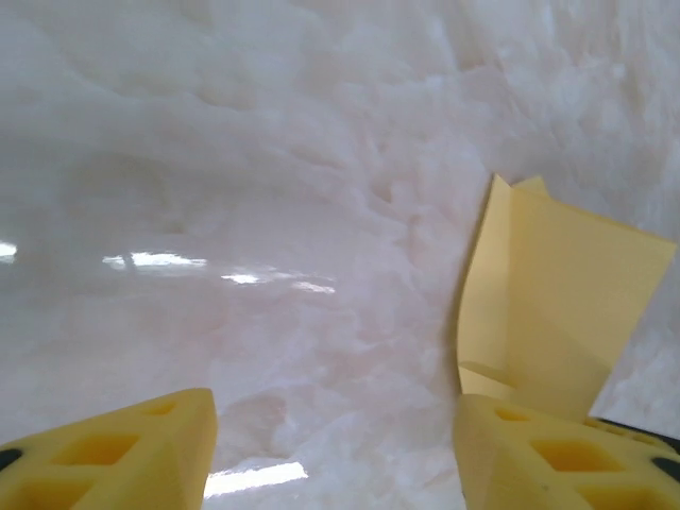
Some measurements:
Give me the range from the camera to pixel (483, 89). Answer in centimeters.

about 20.3cm

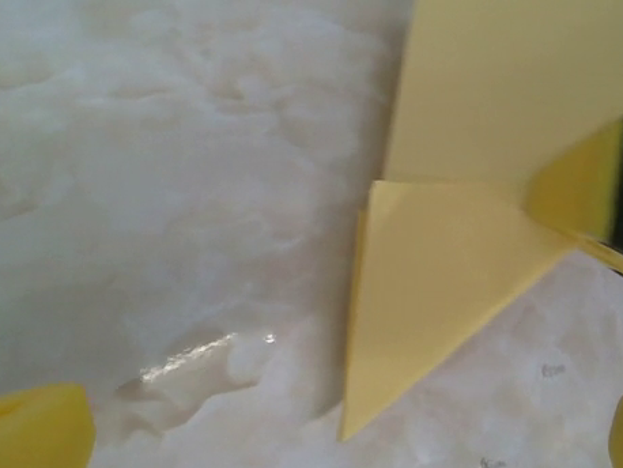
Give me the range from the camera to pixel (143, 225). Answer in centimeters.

about 19.2cm

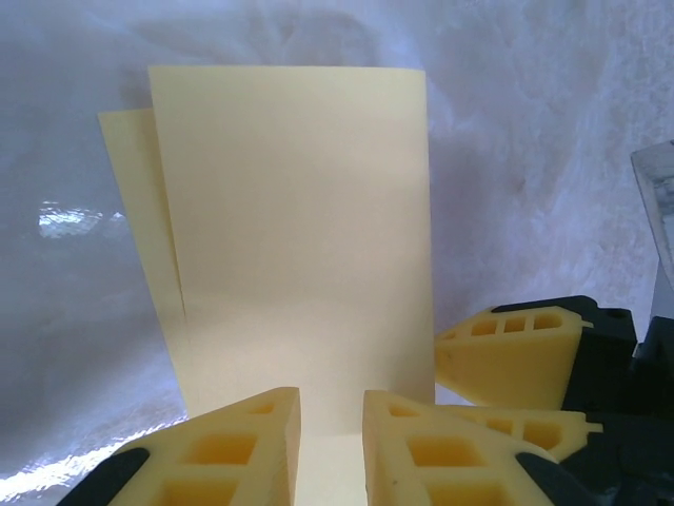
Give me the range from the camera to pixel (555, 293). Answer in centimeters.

about 28.0cm

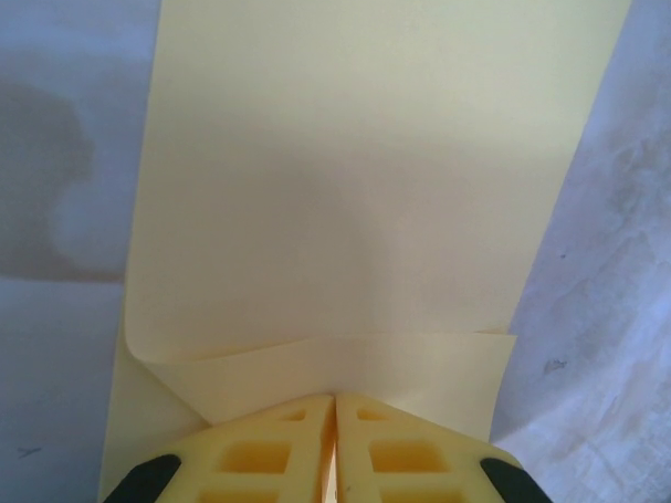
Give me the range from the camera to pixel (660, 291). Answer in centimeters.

about 17.8cm

